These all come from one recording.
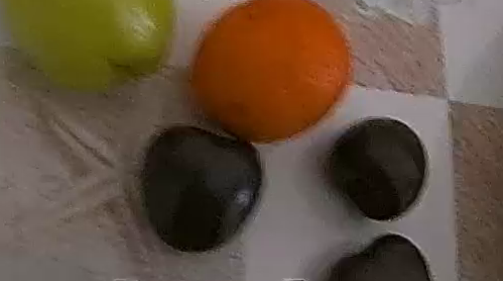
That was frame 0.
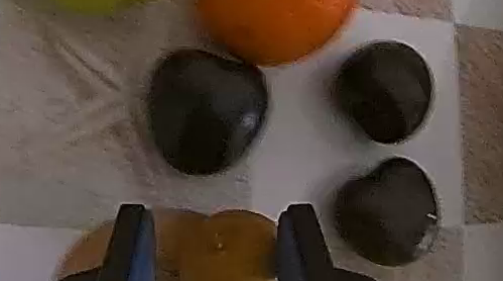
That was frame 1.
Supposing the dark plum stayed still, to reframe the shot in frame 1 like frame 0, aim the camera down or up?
Up.
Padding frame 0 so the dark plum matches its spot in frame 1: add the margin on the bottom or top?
Bottom.
